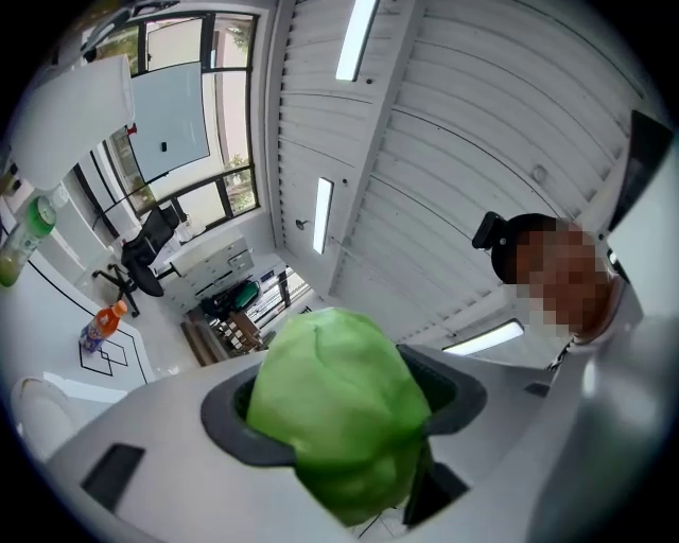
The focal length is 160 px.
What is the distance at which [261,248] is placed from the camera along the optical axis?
3639 mm

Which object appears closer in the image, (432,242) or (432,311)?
(432,242)

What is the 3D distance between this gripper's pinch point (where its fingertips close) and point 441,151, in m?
1.638

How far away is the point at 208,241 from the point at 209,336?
179.9 centimetres

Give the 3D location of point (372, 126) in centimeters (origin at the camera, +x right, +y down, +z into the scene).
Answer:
(26.6, -125.1, 109.3)

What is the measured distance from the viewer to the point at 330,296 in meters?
3.581

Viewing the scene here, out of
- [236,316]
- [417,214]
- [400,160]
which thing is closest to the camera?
[400,160]

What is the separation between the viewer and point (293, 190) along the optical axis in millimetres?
2596

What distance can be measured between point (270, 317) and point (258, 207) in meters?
5.453

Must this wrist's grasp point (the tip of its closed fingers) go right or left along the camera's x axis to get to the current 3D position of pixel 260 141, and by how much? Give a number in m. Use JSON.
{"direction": "left", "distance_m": 1.319}

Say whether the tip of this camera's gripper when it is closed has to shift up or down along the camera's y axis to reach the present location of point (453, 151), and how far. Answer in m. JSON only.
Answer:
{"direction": "up", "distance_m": 1.042}

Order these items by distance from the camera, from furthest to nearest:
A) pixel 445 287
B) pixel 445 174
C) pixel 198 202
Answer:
pixel 198 202 → pixel 445 287 → pixel 445 174

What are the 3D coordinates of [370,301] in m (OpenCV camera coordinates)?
(0.537, 0.573, 2.936)

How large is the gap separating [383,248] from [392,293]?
0.783 metres

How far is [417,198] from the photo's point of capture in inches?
56.16

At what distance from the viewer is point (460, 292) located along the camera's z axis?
1.627 metres

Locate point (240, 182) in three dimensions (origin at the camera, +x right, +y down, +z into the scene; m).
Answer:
(-1.897, -1.651, 2.474)

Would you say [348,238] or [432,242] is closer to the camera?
[432,242]

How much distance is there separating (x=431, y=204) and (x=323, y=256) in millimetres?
2158

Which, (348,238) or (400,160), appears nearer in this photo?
(400,160)

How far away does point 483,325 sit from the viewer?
1.530 m

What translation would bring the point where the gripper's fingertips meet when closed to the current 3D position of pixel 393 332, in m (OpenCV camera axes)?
(1.020, 1.186, 2.925)

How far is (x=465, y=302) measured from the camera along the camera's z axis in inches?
64.93

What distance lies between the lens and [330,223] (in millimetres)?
2445

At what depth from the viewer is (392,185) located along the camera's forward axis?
151.5 centimetres

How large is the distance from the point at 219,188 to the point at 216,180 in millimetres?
145

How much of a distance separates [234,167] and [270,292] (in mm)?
4463
